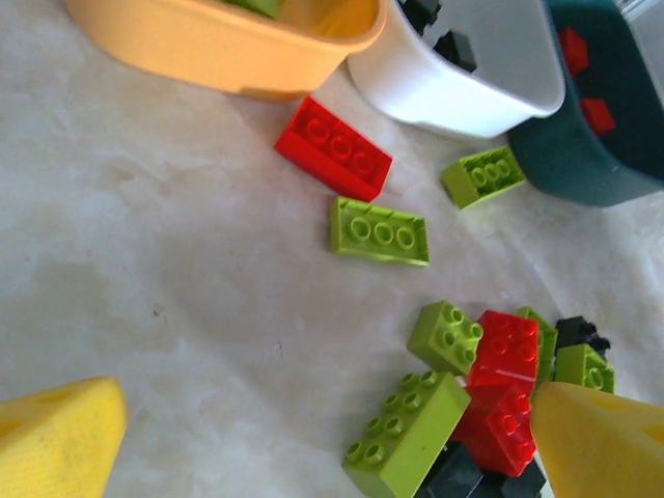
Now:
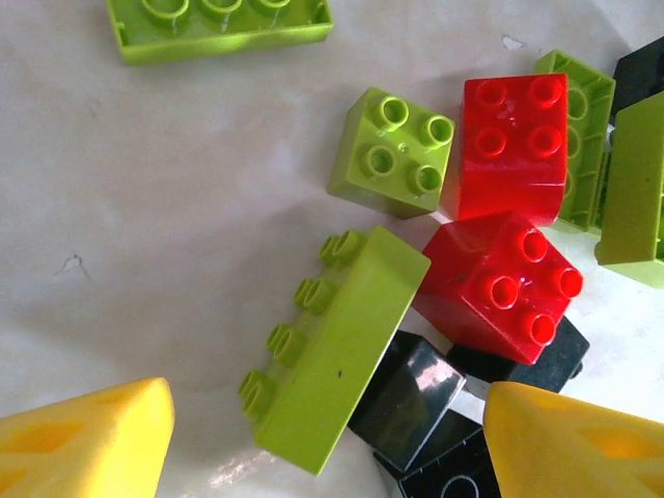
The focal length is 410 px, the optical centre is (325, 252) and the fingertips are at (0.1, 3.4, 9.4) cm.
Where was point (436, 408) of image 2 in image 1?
[468, 487]
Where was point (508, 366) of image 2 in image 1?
[503, 478]
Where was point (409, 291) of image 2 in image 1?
[459, 412]
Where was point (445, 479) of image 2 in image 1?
out of view
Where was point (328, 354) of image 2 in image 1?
[417, 435]
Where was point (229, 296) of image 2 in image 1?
[346, 392]
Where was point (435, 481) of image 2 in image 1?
out of view
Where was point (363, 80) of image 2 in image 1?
[433, 293]
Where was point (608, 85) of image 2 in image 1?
[553, 333]
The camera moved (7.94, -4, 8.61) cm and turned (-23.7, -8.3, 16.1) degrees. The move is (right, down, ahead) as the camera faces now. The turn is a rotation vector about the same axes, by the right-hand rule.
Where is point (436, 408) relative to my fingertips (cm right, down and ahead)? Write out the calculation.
Same point in image 1: (468, 487)
Lens distortion: small
With the camera's turn undone = (468, 487) rotated by (23.7, 8.3, -16.1) degrees = (552, 254)
Parallax in y = 254 − 408 = -154 px
Pixels from centre = 254 − 252 = 2 px
Depth = (focal length × move down − pixels from centre × move ahead) ÷ parallax = (410 × (-4) − 2 × 8.61) ÷ (-154) = (-1640 − 17.22) ÷ (-154) = -1657.22 ÷ (-154) = 10.8 cm
Right of the camera = (x − centre x) × depth ÷ focal length = (436 − 325) × 10.8 ÷ 410 = 2.9 cm
Down from the camera = (y − centre y) × depth ÷ focal length = (408 − 252) × 10.8 ÷ 410 = 4.1 cm
Offset = (right, down, depth) − fingertips = (2.9, 4.1, 10.8) − (0.1, 3.4, 9.4) = (2.8, 0.7, 1.4) cm
Is that point where the fingertips would close? maybe
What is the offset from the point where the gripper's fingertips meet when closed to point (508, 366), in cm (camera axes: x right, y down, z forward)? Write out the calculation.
Same point in image 1: (503, 478)
Lens distortion: small
With the camera's turn undone = (503, 478) rotated by (23.7, 8.3, -16.1) degrees = (588, 238)
Parallax in y = 238 − 366 = -128 px
Pixels from centre = 238 − 252 = -14 px
Depth = (focal length × move down − pixels from centre × move ahead) ÷ parallax = (410 × (-4) − (-14) × 8.61) ÷ (-128) = (-1640 − (-120.54)) ÷ (-128) = -1519.46 ÷ (-128) = 11.9 cm
Right of the camera = (x − centre x) × depth ÷ focal length = (508 − 325) × 11.9 ÷ 410 = 5.3 cm
Down from the camera = (y − centre y) × depth ÷ focal length = (366 − 252) × 11.9 ÷ 410 = 3.3 cm
Offset = (right, down, depth) − fingertips = (5.3, 3.3, 11.9) − (0.1, 3.4, 9.4) = (5.2, -0.1, 2.5) cm
Is that point where the fingertips would close? no
